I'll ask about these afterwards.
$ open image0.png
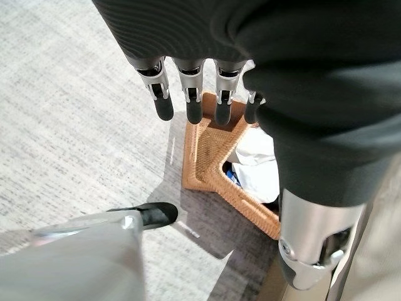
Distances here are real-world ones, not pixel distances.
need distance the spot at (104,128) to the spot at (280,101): 0.591 meters
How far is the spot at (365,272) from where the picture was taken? 0.390 meters
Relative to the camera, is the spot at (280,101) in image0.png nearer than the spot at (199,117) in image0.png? Yep
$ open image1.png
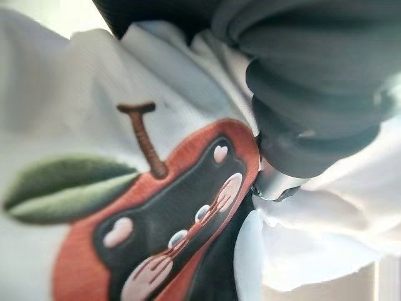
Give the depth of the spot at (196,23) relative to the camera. 0.064 meters
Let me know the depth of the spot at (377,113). 0.062 meters
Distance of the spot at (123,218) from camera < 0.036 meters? Nope
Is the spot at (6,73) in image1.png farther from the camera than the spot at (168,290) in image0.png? Nope
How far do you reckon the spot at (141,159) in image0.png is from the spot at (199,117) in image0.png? 0.423 meters
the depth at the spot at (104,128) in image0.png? 0.554 meters
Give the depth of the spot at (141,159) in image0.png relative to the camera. 0.568 meters
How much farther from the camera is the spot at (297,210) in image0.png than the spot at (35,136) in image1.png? 0.027 meters
